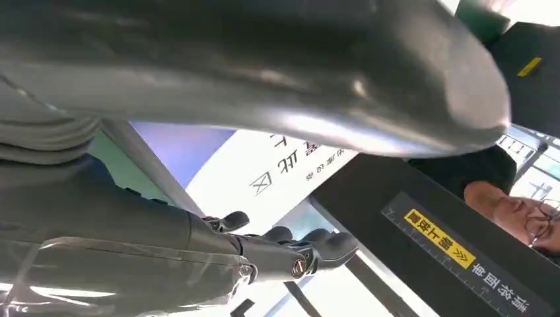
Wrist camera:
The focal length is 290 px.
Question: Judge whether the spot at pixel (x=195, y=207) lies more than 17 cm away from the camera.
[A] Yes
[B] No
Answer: [A] Yes

